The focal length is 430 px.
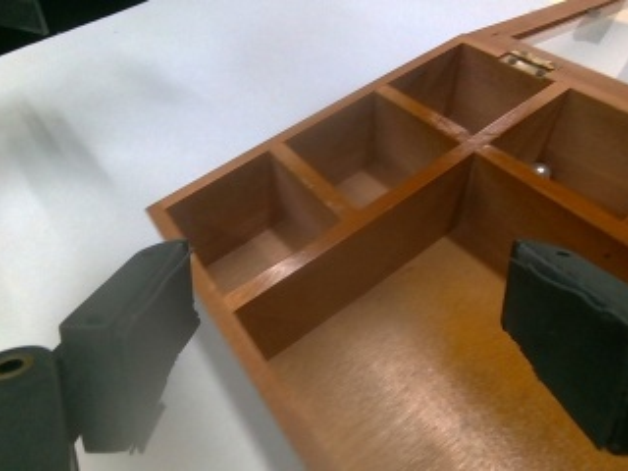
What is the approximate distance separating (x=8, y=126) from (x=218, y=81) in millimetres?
170

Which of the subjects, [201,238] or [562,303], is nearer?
[562,303]

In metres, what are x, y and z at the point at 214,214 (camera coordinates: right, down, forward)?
(-0.046, -0.010, 0.199)

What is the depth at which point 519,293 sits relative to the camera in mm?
85

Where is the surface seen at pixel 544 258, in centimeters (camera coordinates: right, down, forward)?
(4.3, 0.4, 7.9)

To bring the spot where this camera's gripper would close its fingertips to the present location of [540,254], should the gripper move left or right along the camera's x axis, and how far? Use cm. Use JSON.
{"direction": "right", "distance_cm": 3.5}

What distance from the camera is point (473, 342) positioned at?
6.97 inches

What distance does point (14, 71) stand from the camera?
38.9 cm

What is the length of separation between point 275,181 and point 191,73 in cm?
19.4

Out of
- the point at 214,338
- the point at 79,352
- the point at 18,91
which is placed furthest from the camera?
the point at 18,91

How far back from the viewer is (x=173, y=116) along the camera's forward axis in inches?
12.27

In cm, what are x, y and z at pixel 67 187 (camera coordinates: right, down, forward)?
(-16.1, -3.2, 27.6)

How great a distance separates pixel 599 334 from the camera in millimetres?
67

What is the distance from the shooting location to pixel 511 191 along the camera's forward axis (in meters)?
0.172

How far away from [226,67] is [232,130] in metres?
0.086

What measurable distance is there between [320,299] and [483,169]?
8.7cm

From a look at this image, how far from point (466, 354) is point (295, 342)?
0.234 ft

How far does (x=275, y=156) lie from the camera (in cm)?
19.2

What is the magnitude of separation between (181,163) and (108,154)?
5.9 cm

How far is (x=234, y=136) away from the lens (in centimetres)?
28.7

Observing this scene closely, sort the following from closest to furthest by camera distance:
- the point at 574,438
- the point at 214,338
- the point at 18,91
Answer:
1. the point at 574,438
2. the point at 214,338
3. the point at 18,91

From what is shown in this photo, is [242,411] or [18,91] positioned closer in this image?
[242,411]

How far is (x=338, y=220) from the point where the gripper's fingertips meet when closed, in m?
0.056

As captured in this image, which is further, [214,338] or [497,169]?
[214,338]

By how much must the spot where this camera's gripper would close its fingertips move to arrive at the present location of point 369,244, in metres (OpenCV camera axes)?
(0.015, -0.003, 0.060)

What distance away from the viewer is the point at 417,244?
0.654ft

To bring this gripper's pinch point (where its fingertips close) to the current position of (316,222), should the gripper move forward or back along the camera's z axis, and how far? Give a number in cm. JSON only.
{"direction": "forward", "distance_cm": 7.5}
